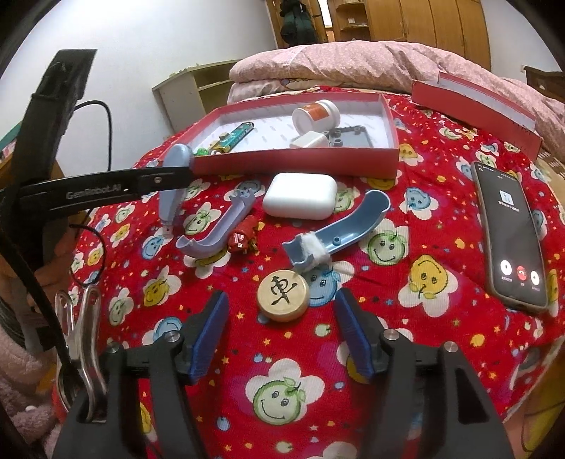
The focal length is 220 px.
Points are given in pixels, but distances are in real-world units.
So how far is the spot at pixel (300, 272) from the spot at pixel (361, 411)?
It's about 88 millimetres.
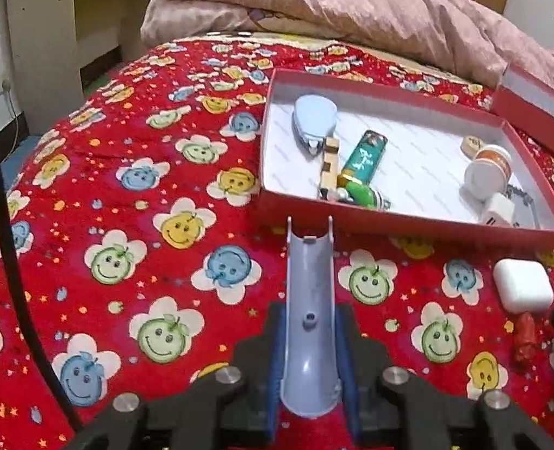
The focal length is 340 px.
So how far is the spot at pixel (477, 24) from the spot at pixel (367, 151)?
It's about 767 millimetres.
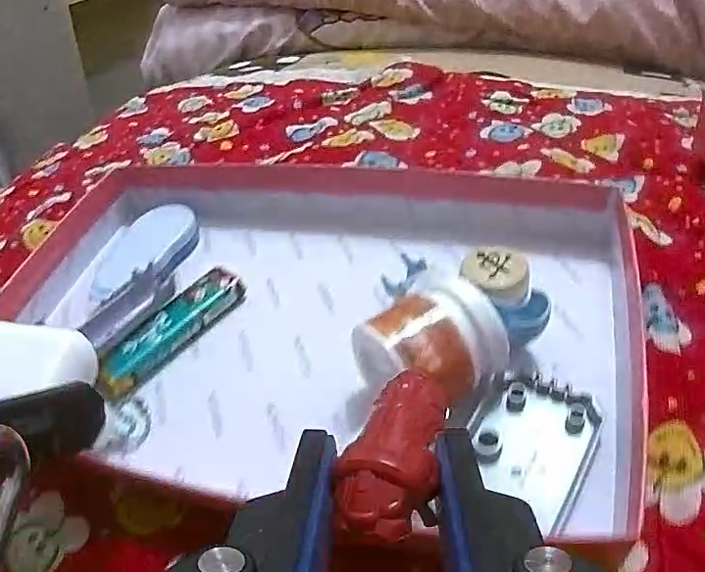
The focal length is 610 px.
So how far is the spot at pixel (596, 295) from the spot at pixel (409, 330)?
It's about 105 millimetres.
